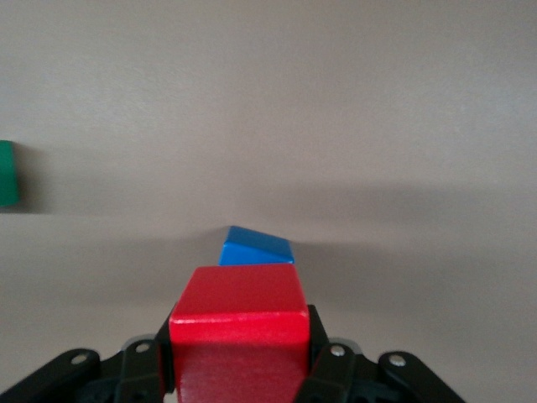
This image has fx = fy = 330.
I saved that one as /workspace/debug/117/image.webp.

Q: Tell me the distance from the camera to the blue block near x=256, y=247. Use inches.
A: 9.1 in.
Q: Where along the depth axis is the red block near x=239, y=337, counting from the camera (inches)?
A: 4.8 in.
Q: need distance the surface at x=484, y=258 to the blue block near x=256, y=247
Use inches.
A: 7.7 in.
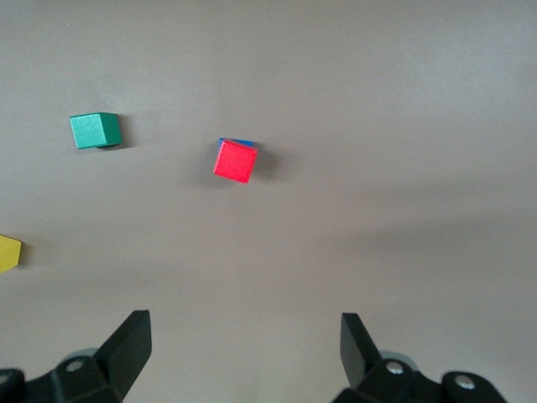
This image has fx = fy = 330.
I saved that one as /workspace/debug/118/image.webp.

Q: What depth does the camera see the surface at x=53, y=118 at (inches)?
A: 21.0 in.
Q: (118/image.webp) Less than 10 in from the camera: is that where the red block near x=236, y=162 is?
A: No.
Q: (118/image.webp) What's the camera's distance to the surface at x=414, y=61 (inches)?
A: 19.7 in.
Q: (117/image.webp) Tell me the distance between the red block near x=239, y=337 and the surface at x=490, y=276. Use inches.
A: 10.0 in.
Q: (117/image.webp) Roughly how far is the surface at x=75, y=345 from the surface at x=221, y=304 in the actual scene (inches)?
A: 9.1 in.
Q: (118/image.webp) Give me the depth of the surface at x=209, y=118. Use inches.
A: 20.7 in.
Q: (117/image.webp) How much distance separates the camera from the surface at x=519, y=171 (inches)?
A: 10.2 in.
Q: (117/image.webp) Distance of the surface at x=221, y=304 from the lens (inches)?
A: 5.0 in.
